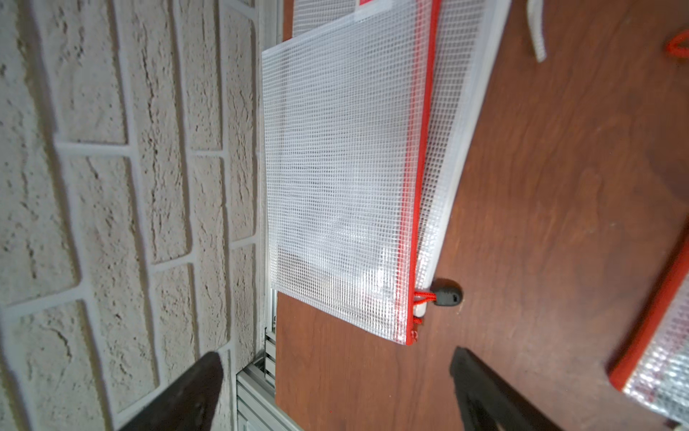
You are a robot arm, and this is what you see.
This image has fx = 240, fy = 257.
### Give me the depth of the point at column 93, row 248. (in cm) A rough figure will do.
21

